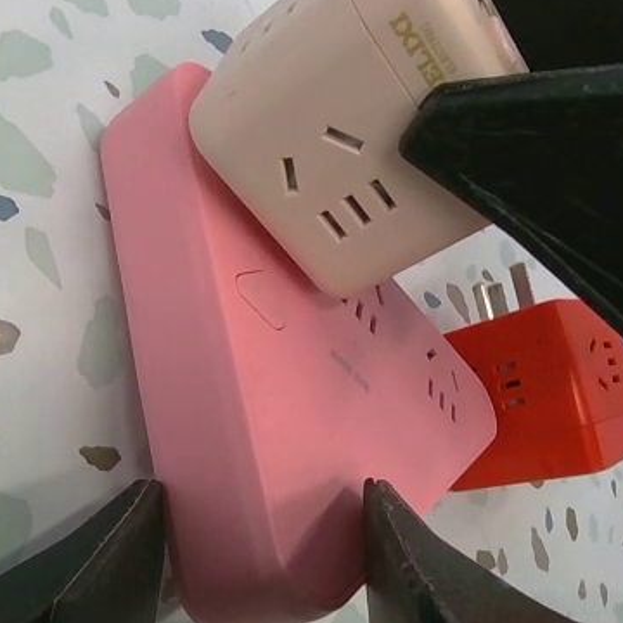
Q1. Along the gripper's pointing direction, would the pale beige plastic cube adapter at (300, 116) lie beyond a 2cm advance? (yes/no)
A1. Yes

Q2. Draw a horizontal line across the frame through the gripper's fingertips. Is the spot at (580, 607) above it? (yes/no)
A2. No

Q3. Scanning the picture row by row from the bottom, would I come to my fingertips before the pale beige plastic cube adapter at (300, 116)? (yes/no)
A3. Yes

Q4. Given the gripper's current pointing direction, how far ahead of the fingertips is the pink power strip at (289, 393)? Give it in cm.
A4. 1.5cm

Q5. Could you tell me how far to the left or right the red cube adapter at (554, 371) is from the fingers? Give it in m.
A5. Right: 0.090m

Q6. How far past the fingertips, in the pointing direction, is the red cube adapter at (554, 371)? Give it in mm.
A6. 64mm

